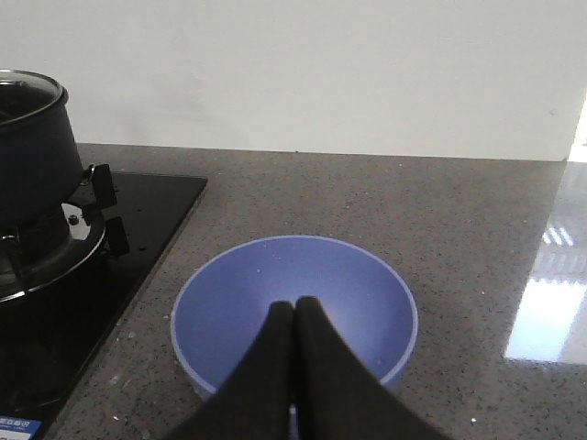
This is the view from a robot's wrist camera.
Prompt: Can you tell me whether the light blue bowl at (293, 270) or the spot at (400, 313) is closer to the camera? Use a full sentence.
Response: Weighing the light blue bowl at (293, 270) against the spot at (400, 313) for camera distance, the nearer is the spot at (400, 313).

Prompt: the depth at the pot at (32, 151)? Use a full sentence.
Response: The pot at (32, 151) sits 35.4 cm from the camera.

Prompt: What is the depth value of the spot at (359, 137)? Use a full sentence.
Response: Measured from the camera, the spot at (359, 137) is 64.0 cm away.

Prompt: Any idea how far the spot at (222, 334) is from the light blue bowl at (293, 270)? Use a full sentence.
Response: The real-world distance between the spot at (222, 334) and the light blue bowl at (293, 270) is approximately 7.1 cm.

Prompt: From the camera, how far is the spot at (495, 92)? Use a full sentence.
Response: Along the camera's viewing axis, the spot at (495, 92) is 58.3 cm out.

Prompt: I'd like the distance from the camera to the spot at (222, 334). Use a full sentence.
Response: The depth of the spot at (222, 334) is 30.8 cm.

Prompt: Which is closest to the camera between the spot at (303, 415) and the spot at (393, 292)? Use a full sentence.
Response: Of the spot at (303, 415) and the spot at (393, 292), the shallower in depth is the spot at (303, 415).

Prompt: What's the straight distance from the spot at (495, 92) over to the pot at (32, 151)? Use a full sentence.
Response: In the real scene, the spot at (495, 92) and the pot at (32, 151) are separated by 52.7 cm, point to point.

